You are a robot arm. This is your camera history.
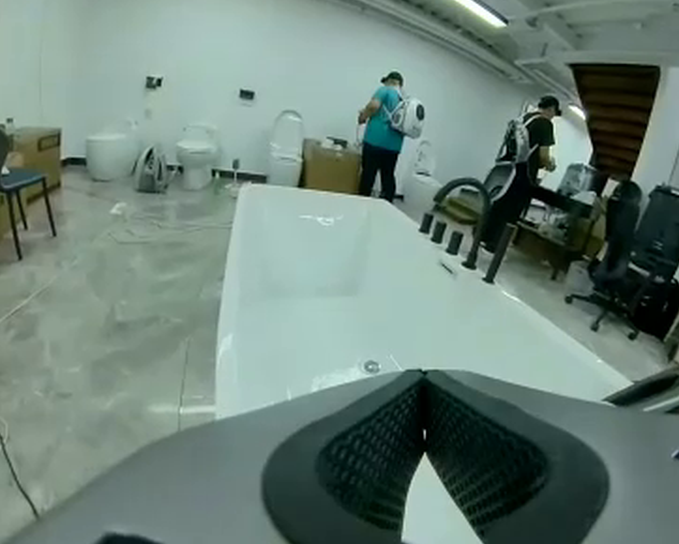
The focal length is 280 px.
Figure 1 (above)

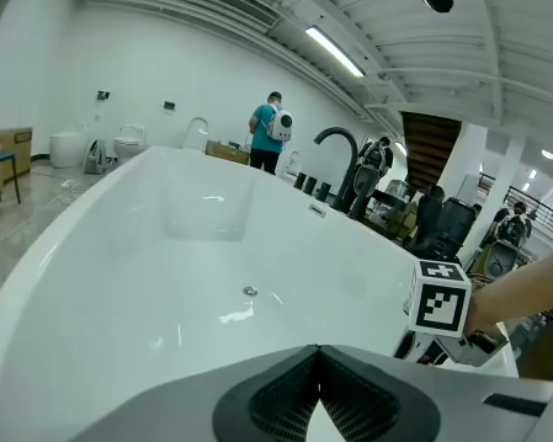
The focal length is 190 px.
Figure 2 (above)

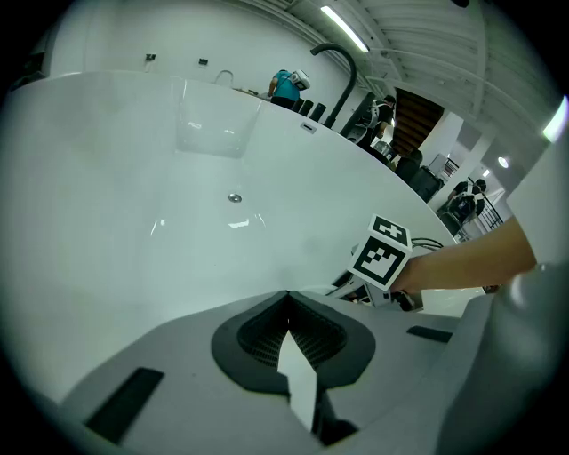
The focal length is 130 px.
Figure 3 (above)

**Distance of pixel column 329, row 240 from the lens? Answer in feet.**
1.3 ft

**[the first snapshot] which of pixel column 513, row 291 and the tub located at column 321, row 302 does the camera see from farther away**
pixel column 513, row 291

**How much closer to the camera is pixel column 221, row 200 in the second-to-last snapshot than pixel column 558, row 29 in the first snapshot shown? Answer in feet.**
2.1 ft

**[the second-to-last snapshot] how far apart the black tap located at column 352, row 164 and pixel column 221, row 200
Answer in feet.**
2.6 ft

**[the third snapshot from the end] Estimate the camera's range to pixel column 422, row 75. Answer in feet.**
10.4 ft

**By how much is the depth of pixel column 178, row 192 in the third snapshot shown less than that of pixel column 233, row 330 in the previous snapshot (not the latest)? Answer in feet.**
0.3 ft

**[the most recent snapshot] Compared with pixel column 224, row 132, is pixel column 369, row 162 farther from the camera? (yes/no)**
no

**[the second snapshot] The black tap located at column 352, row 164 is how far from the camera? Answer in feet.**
2.2 ft

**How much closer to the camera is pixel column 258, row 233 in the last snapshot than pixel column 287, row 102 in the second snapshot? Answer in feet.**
9.4 ft

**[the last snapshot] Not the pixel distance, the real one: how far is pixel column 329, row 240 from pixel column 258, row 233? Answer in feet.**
0.9 ft

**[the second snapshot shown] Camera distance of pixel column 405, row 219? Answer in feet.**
8.5 ft

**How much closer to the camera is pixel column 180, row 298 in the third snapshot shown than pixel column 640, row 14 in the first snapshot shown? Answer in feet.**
2.2 ft

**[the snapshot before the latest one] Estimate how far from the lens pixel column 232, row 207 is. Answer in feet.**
3.9 ft

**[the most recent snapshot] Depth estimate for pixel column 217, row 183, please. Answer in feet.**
2.1 ft

